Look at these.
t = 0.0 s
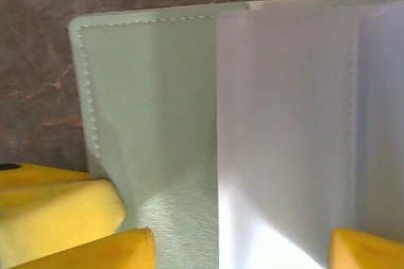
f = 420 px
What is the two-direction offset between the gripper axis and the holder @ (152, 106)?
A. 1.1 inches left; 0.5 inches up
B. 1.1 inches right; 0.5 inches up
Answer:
A
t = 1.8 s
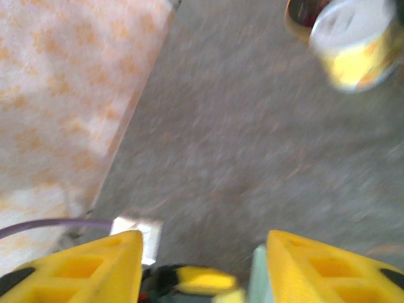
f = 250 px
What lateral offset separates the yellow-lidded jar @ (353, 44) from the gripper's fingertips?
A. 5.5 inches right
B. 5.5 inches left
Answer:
A
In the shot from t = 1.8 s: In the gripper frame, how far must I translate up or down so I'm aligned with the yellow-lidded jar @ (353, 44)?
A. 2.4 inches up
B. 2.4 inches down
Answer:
A
